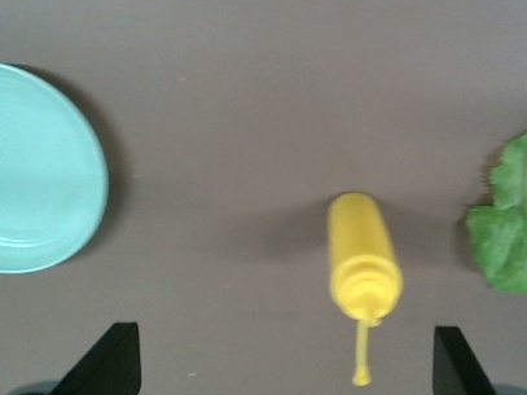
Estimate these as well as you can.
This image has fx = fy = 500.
Question: Suppose the arm on whichever side of the frame is closer handles the yellow squeeze bottle at (365, 275). Is that the right-side arm?
Answer: Yes.

Question: If the yellow squeeze bottle at (365, 275) slid sideways at a constant speed, which way, right or left, would get it out of the photo later?
Answer: Left.

